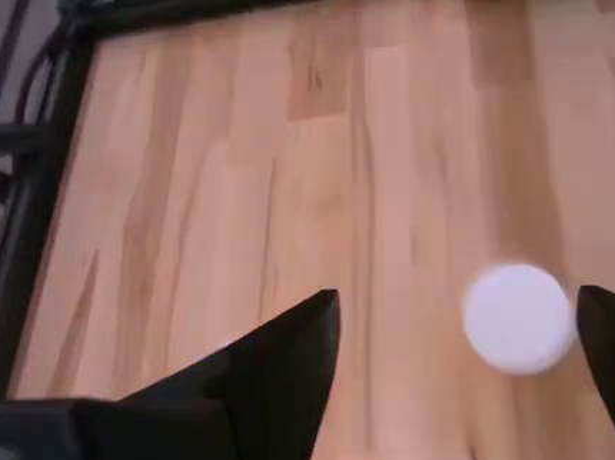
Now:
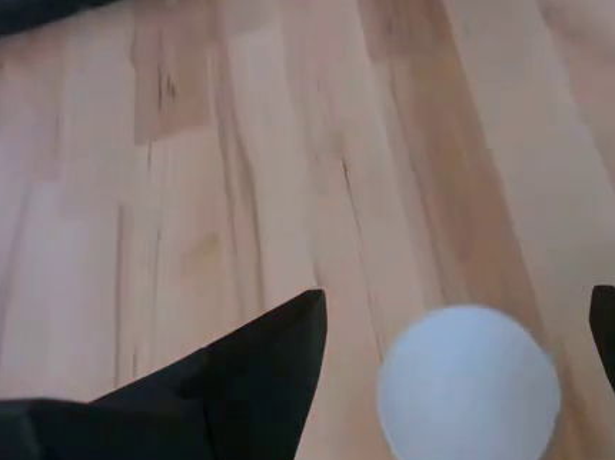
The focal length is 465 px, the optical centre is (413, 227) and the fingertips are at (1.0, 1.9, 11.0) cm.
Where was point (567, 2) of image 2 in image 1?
out of view
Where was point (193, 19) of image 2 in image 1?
[340, 29]
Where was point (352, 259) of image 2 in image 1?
[440, 230]
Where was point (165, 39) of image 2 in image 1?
[316, 42]
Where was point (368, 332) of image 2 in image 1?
[447, 281]
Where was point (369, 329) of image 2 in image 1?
[448, 280]
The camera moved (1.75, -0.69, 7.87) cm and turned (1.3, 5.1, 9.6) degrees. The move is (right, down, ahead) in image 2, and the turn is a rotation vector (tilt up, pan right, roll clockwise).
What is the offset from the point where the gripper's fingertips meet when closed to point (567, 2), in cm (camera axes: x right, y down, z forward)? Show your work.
In image 1: out of view, so can't triangulate
Estimated depth ≈ 22.5 cm
Right of the camera = (x - centre x) × depth / focal length = (567 - 413) × 22.5 / 465 = 7.5 cm
Down from the camera = (y - centre y) × depth / focal length = (2 - 227) × 22.5 / 465 = -10.9 cm
Offset = (right, down, depth) - fingertips = (7.5, -10.9, 22.5) - (1.0, 1.9, 11.0) = (6.5, -12.8, 11.5) cm
Between the fingers? no
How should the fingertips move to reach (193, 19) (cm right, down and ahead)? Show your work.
In image 1: (340, 29)
Lens distortion: small
Without the rotation = (340, 29) rotated by (-1.3, -5.1, -9.6) degrees = (266, 56)
Shift in x = 266 - 193 = 73 px
Pixels from centre = 266 - 413 = -147 px
Depth = (focal length × move right - pixels from centre × move ahead) / shift = (465 × 1.75 - (-147) × 7.87) / 73 = (813.75 - (-1156.89)) / 73 = 1970.64 / 73 = 27.0 cm
Right of the camera ≈ -12.9 cm
Down from the camera ≈ -12.2 cm
Offset = (right, down, depth) - fingertips = (-12.9, -12.2, 27.0) - (1.0, 1.9, 11.0) = (-13.9, -14.1, 16.0) cm
Between the fingers? no
